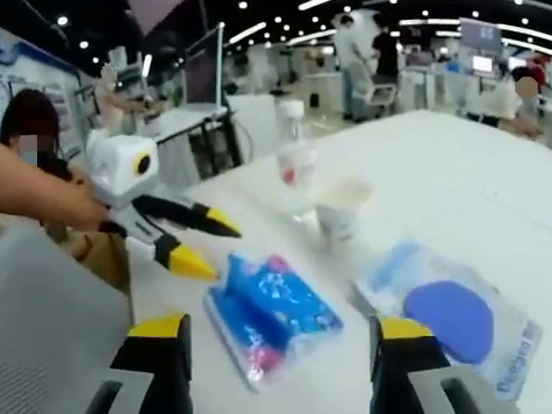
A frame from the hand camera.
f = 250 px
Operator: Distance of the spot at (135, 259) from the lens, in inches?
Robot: 14.3
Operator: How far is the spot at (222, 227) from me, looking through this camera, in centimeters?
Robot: 27.7
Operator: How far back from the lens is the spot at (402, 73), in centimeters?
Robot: 287.4
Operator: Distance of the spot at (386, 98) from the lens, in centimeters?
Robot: 260.7
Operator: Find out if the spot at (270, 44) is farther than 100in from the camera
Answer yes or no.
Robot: yes
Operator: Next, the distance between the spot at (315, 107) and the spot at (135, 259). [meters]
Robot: 5.129
